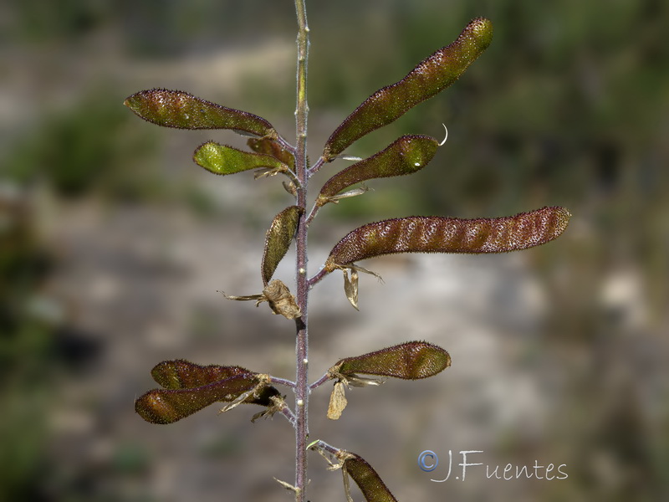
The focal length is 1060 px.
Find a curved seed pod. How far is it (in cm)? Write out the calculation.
Pixel: (448, 235)
Endpoints: (333, 248), (567, 223)
Span in pixels = sqrt((567 - 333)^2 + (248 - 223)^2) = 235 px
True span: about 3.6 cm
Distance = focal length * true span / span in pixels = 1060 * 3.6 / 235 = 16.2 cm
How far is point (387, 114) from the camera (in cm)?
16.6
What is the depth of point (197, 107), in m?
0.164
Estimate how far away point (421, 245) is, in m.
0.163
